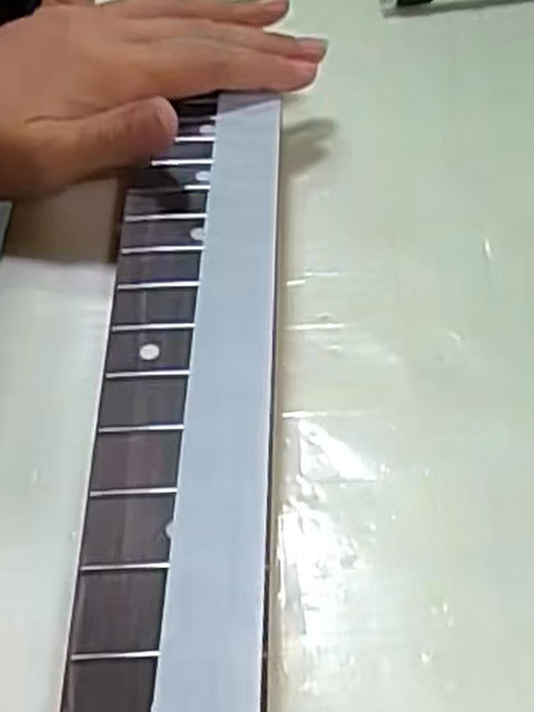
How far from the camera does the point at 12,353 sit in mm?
316

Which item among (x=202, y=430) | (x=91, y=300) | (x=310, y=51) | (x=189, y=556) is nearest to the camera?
(x=189, y=556)

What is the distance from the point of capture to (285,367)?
0.296m

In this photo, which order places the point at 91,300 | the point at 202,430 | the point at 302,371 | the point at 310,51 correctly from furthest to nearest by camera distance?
1. the point at 310,51
2. the point at 91,300
3. the point at 302,371
4. the point at 202,430

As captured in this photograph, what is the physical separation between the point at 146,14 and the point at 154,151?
0.066 m

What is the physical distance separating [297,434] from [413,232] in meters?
0.107

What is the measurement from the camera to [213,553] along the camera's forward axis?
0.743 feet

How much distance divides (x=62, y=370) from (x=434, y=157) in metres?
0.183

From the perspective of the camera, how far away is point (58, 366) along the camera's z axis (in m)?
0.311

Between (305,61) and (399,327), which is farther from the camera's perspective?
(305,61)

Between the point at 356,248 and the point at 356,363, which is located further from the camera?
the point at 356,248

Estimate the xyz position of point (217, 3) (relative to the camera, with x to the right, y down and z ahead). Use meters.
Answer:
(-0.018, -0.137, 0.371)

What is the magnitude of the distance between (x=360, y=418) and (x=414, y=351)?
0.113 feet

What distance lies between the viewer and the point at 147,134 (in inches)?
12.40

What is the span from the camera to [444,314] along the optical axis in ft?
1.027

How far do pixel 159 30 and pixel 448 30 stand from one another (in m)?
0.156

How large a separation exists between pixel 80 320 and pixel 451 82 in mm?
209

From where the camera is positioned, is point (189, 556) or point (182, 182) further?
point (182, 182)

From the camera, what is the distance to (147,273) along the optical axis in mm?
300

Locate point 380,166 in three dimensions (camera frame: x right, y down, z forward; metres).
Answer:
(0.048, -0.078, 0.381)

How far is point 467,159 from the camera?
385 millimetres

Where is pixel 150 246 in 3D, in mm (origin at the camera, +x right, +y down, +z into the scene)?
(-38, -36, 307)

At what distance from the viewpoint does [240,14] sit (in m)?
0.374
